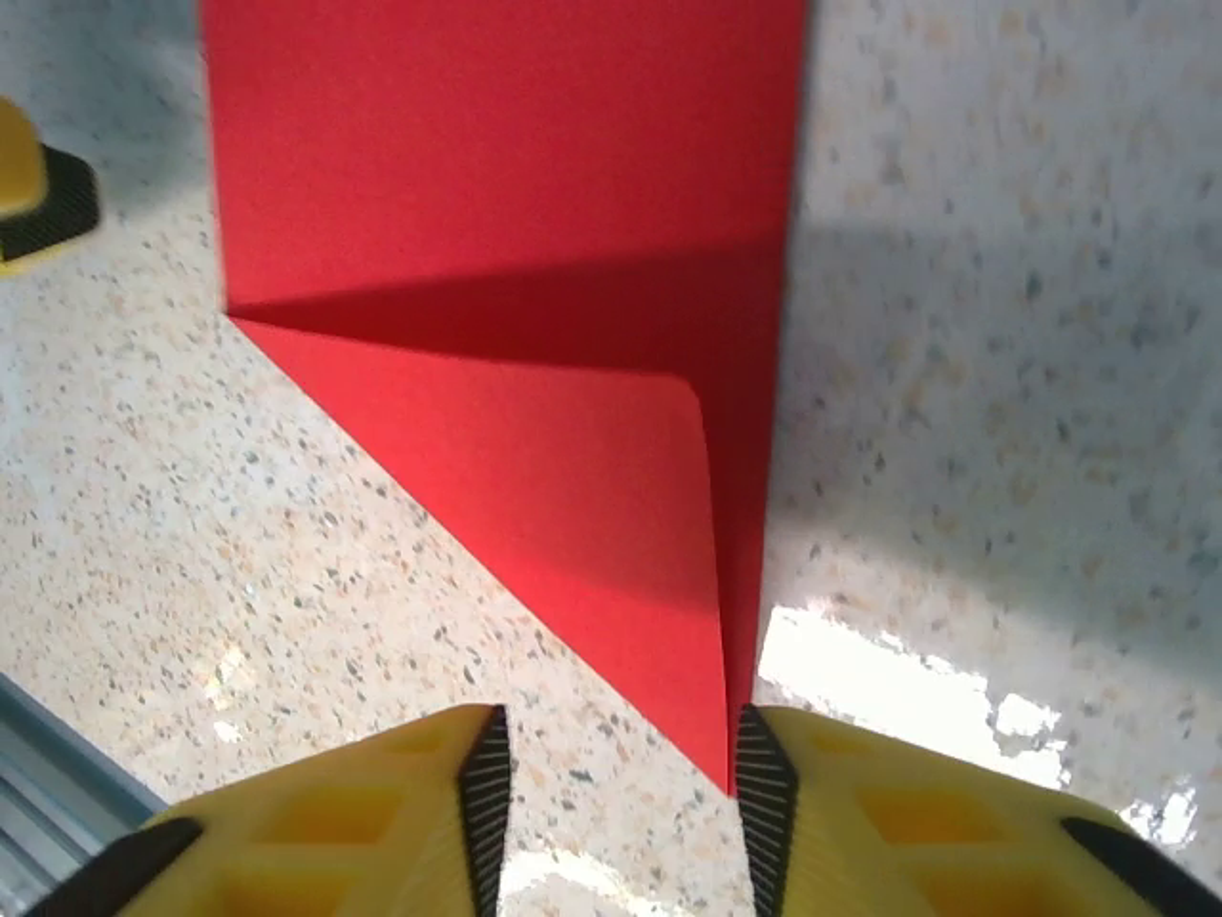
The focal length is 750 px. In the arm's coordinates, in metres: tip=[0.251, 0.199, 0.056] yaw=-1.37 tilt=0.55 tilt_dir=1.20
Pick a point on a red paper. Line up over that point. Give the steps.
Red paper: pixel (503, 211)
Where the gripper would land: (746, 615)
Offset right in the picture ≈ -0.049 m
Offset up in the picture ≈ 0.074 m
Picture right, in the arm's axes = (cos(yaw), sin(yaw)) = (cos(-1.37), sin(-1.37)) = (0.199, -0.980)
Picture up, in the arm's axes = (-sin(yaw), cos(yaw)) = (0.980, 0.199)
Move = offset right * picture right + offset up * picture up = -0.049 * (0.199, -0.980) + 0.074 * (0.980, 0.199) = (0.063, 0.063) m
Goal = tip + move = (0.251, 0.199) + (0.063, 0.063) = (0.314, 0.262) m
Distance to move = sqrt(0.063^2 + 0.063^2) = 0.089 m
Lined up before the move (within 0.02 m)? 0.089 >= 0.02, so no
